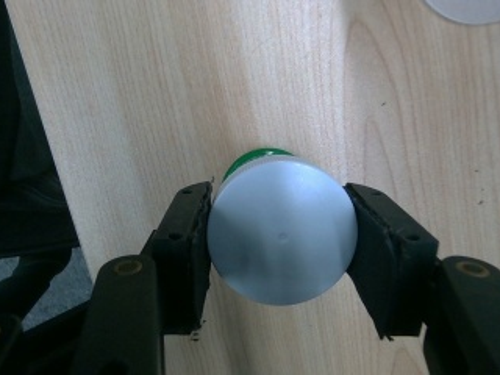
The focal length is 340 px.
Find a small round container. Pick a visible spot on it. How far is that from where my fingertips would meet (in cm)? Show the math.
Where the fingertips would meet: pixel (274, 207), depth ≈ 11.2 cm
Small round container: pixel (282, 224), depth ≈ 8.0 cm
Ahead = object depth − fingertip depth = 8.0 − 11.2 = -3.2 cm
Right of the fingertips ≈ -0.1 cm
Down from the fingertips ≈ 0.2 cm
Distance = √(ahead² + right² + down²) = √((-3.2)² + (-0.1)² + 0.2²) = 3.2 cm
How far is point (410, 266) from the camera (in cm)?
6.8
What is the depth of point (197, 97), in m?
0.139
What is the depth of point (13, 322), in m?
0.055
